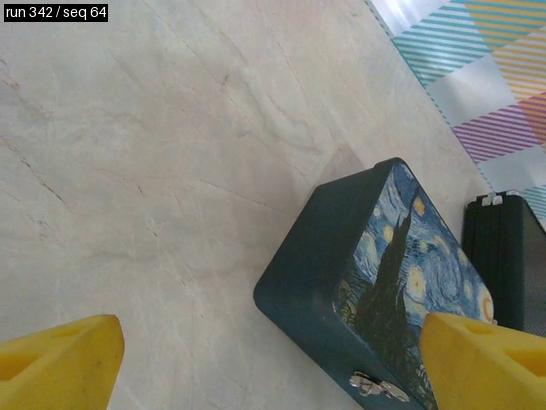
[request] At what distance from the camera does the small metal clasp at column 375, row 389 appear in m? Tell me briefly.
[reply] Maybe 0.208 m.
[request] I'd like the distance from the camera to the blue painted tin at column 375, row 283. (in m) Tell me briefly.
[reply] The camera is 0.189 m from the blue painted tin at column 375, row 283.
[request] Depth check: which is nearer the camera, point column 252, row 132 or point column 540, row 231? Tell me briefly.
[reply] I'd say point column 252, row 132.
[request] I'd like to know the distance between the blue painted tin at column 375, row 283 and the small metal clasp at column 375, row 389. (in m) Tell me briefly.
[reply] Somewhere around 0.074 m.
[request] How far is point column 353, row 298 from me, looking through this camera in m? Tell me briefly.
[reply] It's about 0.176 m away.
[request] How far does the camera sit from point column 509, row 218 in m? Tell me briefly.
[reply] It's roughly 0.407 m from the lens.
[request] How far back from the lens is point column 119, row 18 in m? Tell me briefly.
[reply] Close to 0.206 m.
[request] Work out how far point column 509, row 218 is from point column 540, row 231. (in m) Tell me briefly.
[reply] I get 0.072 m.
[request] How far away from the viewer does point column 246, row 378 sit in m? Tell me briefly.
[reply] Depth: 0.211 m.
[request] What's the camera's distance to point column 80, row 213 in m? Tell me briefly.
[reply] 0.172 m.
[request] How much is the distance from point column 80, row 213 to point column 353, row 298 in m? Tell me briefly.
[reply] Around 0.149 m.
